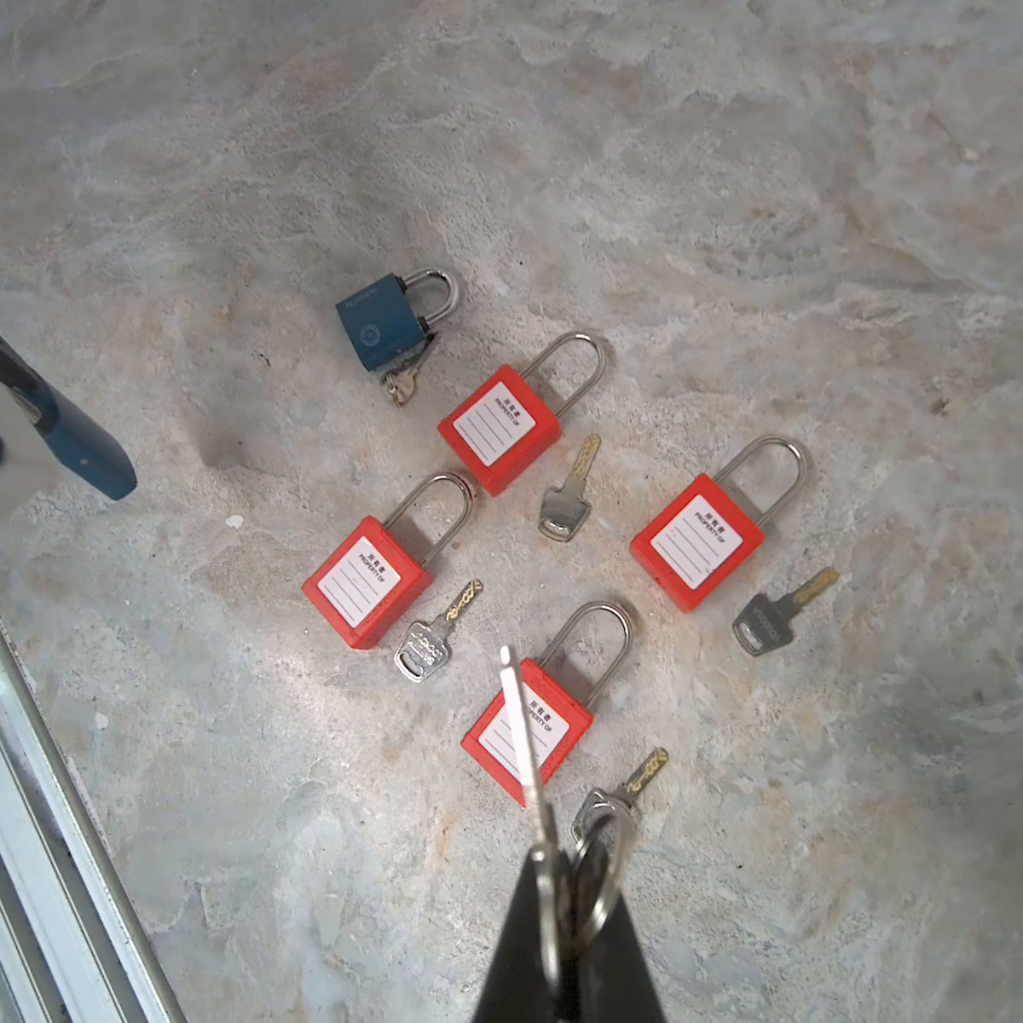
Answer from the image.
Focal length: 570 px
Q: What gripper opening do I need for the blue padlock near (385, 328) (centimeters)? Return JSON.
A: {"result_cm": 3.8}
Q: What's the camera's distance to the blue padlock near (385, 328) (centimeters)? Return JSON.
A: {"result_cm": 29.4}
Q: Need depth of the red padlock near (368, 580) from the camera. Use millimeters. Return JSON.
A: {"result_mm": 264}
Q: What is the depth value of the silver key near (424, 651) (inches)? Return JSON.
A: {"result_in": 10.8}
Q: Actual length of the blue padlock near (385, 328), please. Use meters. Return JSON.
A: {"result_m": 0.063}
